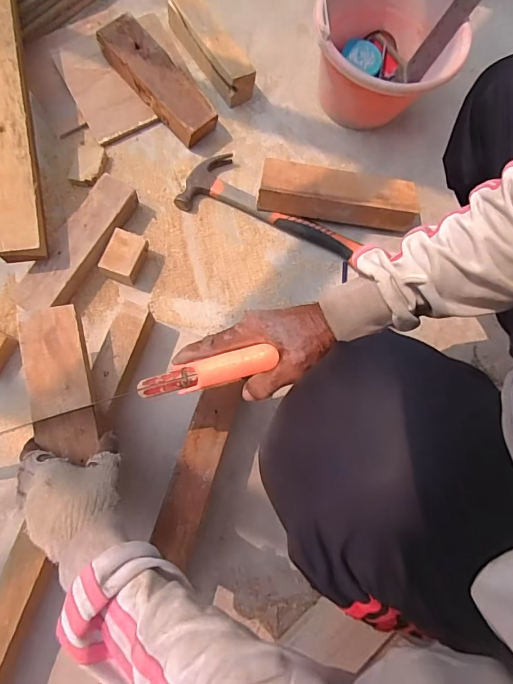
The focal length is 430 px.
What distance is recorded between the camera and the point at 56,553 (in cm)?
41.7

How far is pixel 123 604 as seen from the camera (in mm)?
340

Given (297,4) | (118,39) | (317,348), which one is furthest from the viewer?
(297,4)

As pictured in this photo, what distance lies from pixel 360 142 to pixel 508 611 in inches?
30.71

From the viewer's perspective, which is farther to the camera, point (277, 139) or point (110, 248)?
point (277, 139)

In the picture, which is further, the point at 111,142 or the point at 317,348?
the point at 111,142

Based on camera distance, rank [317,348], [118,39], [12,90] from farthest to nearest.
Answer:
[118,39]
[12,90]
[317,348]

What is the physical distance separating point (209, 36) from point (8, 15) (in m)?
0.326

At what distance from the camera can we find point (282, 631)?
0.613 meters

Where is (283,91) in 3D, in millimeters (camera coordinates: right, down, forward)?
(50, -481, 774)

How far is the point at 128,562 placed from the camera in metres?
0.362

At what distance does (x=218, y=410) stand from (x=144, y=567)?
22.6 cm

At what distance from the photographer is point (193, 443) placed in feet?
1.824

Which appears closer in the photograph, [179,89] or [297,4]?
[179,89]

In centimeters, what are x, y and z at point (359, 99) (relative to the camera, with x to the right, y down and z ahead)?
(17.8, -42.7, 72.2)

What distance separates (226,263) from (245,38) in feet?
1.452

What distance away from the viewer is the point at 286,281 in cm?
70.3

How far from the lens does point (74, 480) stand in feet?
1.445

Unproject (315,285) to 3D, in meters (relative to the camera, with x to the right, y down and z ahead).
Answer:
(0.095, -0.096, 0.705)

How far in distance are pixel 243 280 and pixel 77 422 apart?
1.102 ft

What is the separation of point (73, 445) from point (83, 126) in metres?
0.551

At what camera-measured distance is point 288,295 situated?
0.699 m

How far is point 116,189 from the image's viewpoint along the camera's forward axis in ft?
2.122
